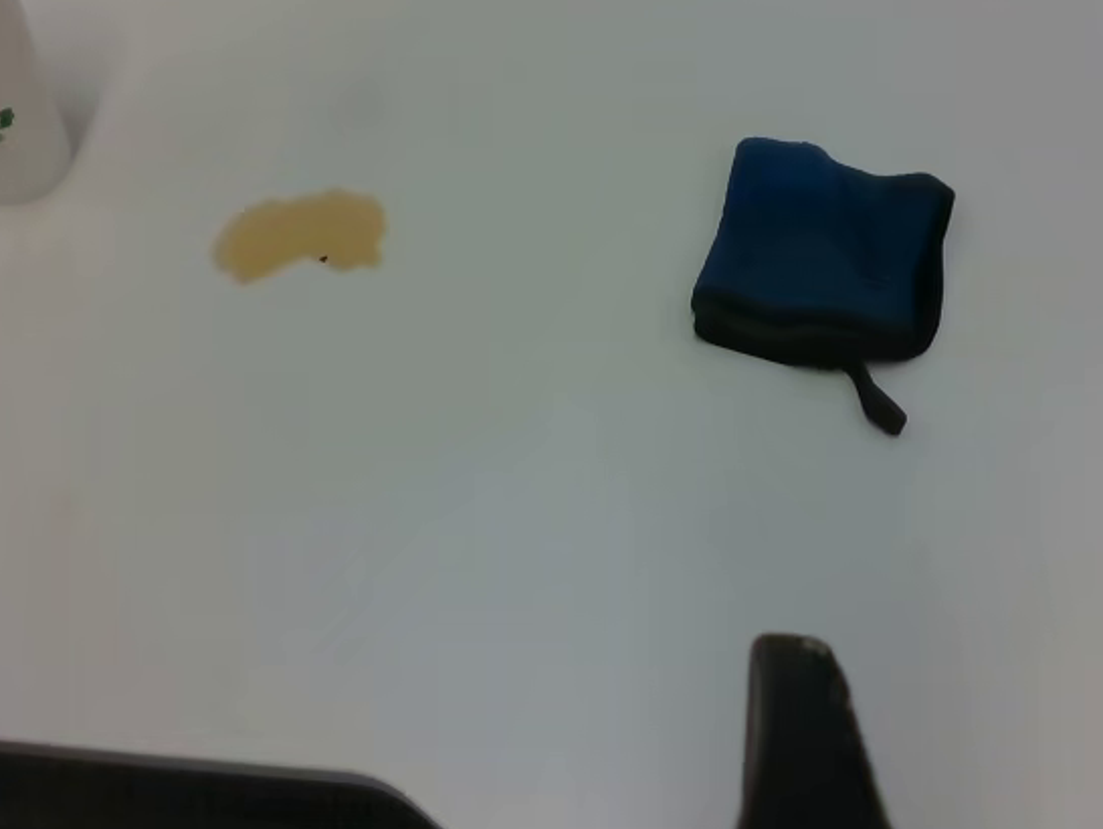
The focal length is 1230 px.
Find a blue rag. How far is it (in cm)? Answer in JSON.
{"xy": [825, 271], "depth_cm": 54.3}
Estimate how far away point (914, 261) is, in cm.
54.6
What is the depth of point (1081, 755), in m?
0.445
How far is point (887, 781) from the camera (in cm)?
44.4
